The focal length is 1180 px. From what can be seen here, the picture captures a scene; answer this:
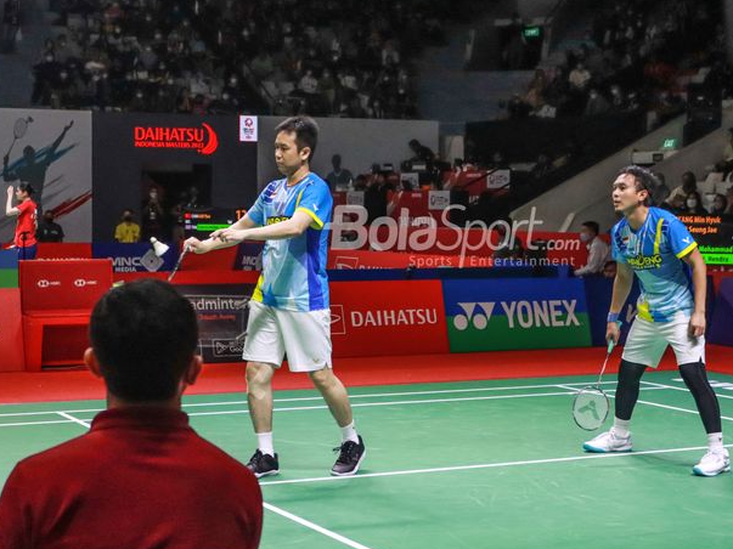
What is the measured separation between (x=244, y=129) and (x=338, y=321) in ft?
49.5

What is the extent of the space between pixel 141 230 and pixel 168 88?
3.56 meters

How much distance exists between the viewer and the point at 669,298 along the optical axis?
781cm

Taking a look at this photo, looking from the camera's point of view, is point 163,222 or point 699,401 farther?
point 163,222

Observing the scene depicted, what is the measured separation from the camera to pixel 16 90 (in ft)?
90.8

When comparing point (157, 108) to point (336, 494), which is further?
point (157, 108)

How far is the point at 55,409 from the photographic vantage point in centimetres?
1006

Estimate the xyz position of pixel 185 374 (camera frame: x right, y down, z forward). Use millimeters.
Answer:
(-358, 198, 2339)

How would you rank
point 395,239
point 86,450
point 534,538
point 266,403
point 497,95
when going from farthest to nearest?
1. point 497,95
2. point 395,239
3. point 266,403
4. point 534,538
5. point 86,450

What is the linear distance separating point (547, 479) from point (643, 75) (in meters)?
21.4

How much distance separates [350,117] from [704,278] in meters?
22.3

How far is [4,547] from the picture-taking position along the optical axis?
6.79 ft

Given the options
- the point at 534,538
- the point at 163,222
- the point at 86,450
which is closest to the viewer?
the point at 86,450

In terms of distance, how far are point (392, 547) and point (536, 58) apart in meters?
27.4

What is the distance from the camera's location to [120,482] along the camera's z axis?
7.15 ft

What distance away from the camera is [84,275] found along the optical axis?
1308 cm

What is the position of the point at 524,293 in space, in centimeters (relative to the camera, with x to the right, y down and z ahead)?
(196, 23, 1461)

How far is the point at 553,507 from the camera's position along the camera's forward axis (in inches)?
262

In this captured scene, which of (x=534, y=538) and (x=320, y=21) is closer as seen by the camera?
(x=534, y=538)

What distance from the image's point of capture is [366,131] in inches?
1160

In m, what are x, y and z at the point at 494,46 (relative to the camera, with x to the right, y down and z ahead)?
(3.54, -6.32, 32.65)

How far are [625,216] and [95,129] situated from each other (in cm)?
2048

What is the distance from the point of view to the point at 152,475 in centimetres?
220
